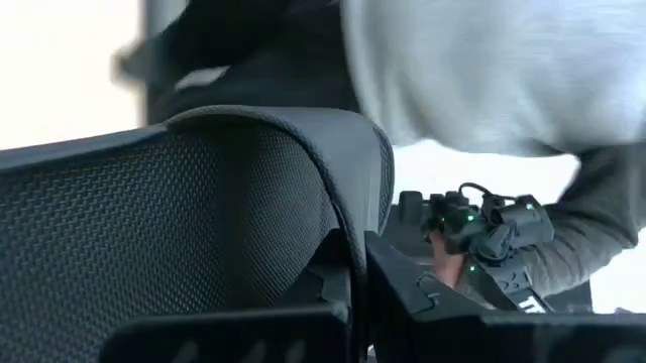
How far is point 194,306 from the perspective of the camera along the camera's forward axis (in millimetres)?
134

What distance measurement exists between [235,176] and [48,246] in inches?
2.54

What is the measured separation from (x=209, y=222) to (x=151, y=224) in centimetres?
2.1

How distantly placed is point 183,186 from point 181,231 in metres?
0.018

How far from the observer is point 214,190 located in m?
0.131

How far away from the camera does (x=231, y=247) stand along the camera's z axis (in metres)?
0.139

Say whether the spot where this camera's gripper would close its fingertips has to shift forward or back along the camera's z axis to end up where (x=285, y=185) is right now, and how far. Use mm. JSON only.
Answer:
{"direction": "forward", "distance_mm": 41}

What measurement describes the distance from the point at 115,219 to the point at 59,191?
18 mm

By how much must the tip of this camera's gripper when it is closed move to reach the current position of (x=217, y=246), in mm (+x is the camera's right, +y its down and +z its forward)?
(-55, 7, 26)

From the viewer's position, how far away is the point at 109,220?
0.111 metres

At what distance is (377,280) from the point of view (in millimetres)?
79

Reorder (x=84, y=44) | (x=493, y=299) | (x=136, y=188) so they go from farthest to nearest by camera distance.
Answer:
(x=493, y=299), (x=84, y=44), (x=136, y=188)

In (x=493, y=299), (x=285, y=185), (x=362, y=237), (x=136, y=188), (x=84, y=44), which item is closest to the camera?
(x=362, y=237)

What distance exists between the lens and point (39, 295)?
0.103 m

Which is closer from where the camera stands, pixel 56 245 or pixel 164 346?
pixel 164 346

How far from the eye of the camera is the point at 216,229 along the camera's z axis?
5.30 inches

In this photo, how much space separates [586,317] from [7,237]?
0.139 m

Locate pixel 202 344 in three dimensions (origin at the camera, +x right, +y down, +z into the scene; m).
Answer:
(-0.014, 0.018, 0.036)

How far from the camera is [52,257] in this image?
0.340ft

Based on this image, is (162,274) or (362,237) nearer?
(362,237)

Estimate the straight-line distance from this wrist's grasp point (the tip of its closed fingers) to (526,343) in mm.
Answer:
75

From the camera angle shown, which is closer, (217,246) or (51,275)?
(51,275)

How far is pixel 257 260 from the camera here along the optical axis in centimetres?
14.7

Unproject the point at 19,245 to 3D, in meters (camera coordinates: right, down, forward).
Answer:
(-0.093, 0.019, 0.099)

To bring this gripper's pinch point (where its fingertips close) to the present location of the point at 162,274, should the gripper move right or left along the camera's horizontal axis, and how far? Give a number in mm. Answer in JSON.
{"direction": "left", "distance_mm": 73}

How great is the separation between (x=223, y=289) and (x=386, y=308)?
88 mm

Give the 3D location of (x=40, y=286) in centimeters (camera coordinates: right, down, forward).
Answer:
(-9.1, 3.3, 10.3)
